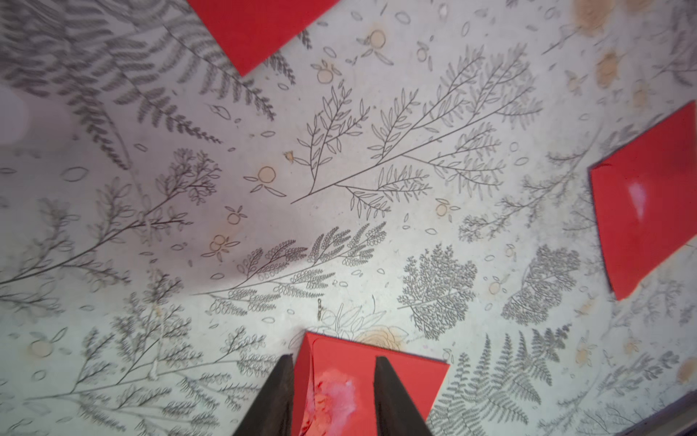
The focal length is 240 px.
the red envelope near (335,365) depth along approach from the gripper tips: 3.8 cm.
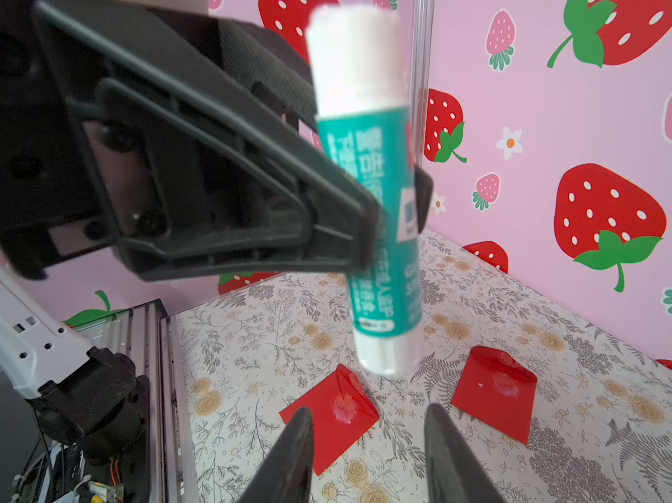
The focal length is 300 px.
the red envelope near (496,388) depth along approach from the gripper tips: 26.5 cm.
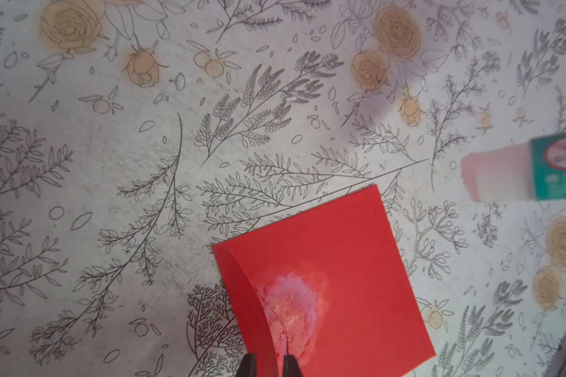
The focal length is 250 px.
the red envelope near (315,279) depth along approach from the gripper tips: 4.9 cm.
